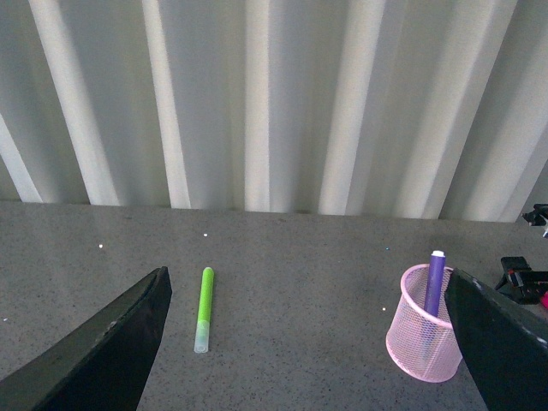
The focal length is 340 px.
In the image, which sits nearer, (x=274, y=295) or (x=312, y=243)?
(x=274, y=295)

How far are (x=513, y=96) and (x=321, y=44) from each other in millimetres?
330

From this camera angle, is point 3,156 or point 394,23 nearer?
point 394,23

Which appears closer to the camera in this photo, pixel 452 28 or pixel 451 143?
pixel 452 28

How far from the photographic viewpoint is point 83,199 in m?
0.701

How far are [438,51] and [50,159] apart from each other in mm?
709

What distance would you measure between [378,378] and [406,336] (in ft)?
0.189

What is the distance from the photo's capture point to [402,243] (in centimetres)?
60.4

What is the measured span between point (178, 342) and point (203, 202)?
31.7 cm

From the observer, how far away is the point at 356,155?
1.962 feet

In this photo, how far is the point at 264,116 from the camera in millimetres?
559

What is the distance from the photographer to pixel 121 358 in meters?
0.074

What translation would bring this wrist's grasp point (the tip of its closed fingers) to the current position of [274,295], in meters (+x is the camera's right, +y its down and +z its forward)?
(-0.008, 0.098, 0.377)

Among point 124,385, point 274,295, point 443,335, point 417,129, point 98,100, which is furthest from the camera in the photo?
point 417,129

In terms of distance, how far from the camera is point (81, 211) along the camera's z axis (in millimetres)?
644

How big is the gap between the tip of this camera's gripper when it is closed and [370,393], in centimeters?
32.7

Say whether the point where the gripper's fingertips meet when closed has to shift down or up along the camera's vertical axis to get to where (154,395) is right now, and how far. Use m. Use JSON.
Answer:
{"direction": "down", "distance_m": 0.169}

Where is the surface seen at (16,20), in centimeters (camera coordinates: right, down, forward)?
(-39.2, -28.8, 51.7)

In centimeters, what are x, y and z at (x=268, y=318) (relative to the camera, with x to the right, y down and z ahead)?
(-0.7, 14.1, 44.3)

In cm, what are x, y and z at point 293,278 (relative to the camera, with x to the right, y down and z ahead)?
(2.9, 10.2, 51.2)

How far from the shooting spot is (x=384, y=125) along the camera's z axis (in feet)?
1.954

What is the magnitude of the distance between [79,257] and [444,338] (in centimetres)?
51.6

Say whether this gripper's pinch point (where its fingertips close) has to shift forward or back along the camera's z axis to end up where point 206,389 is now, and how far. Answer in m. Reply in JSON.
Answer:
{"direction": "forward", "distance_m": 0.255}

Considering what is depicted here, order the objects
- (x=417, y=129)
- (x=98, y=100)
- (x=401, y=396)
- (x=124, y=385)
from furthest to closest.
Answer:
(x=417, y=129) > (x=98, y=100) > (x=401, y=396) > (x=124, y=385)

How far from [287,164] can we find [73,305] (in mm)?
397

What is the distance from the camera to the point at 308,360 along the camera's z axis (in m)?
0.394

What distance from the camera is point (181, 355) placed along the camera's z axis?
390 mm
